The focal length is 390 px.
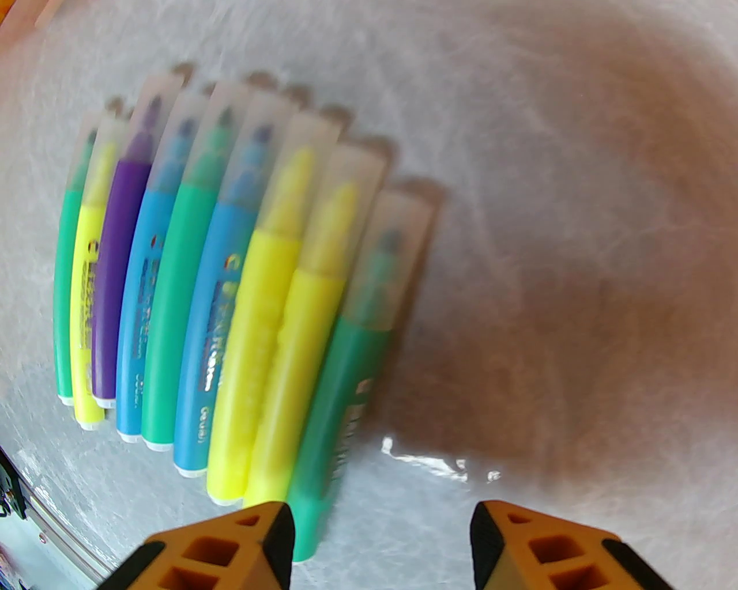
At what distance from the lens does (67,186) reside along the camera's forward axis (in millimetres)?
116

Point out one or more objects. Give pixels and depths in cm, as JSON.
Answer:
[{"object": "pens", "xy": [230, 322], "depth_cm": 11.0}]

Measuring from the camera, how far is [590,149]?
0.308 feet

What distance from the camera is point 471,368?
111mm

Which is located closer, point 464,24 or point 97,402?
point 464,24

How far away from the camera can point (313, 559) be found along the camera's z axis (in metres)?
0.13

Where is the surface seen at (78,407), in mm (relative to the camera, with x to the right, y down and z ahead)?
(-132, 40, 128)

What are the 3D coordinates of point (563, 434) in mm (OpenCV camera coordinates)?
(61, 38, 109)

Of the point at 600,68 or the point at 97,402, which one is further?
the point at 97,402

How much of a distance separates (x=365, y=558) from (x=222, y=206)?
13.5cm

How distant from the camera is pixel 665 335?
98 mm

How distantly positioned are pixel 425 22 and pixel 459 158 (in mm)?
51

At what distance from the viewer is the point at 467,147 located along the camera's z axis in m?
0.10

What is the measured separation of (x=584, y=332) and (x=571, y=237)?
29 millimetres

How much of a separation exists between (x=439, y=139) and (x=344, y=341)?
6.4cm

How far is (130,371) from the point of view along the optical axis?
0.12 metres

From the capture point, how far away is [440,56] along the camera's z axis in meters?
0.10
